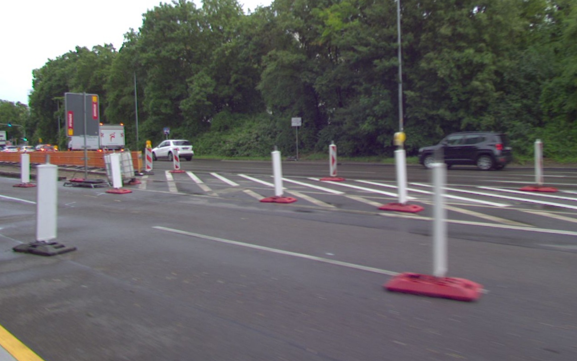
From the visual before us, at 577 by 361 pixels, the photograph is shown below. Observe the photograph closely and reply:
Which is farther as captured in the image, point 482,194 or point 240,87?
point 240,87

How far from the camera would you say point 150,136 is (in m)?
57.7

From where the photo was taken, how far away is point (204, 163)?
40499mm

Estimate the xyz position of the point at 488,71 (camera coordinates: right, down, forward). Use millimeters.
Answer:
(10583, -5589, 23552)

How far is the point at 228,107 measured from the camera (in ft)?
157

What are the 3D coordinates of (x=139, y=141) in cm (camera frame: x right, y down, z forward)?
(-1854, -478, 5822)

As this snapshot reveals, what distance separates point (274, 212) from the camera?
33.9 ft

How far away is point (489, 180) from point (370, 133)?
1195 centimetres

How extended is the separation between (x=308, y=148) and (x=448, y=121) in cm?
1244

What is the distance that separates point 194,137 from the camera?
47.6 m

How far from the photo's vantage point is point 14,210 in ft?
40.2

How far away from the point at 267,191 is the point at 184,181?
6.15 metres

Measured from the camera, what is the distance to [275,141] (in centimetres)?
3630

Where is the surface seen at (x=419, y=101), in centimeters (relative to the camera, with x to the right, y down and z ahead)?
(737, -433, 2545)

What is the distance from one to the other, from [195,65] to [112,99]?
53.9 ft

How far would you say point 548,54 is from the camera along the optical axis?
928 inches

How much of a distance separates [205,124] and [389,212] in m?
41.0

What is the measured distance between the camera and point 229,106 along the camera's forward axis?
4787 cm

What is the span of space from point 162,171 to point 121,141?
1104 inches

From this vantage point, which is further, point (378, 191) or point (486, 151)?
point (486, 151)

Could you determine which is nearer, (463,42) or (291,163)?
(463,42)

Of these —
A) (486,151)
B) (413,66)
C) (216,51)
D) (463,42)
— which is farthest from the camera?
(216,51)

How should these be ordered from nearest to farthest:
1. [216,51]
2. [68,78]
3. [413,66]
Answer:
[413,66], [216,51], [68,78]
